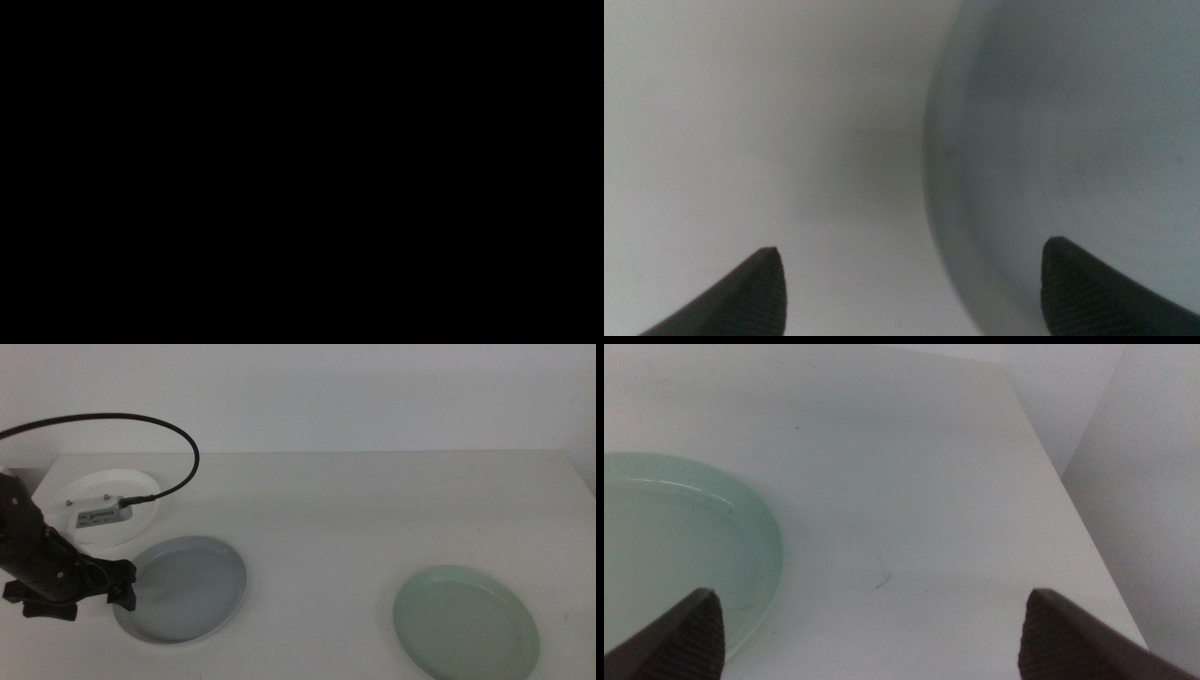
what depth is the mint-green bowl at [622, 556] at
Round it. Use a full sentence. The camera's distance to the mint-green bowl at [622, 556] comes out to 29 centimetres.
Looking at the image, is the mint-green bowl at [622, 556] situated on the gripper's left or right? Use a full sentence. To line up with the mint-green bowl at [622, 556], the gripper must shift left.
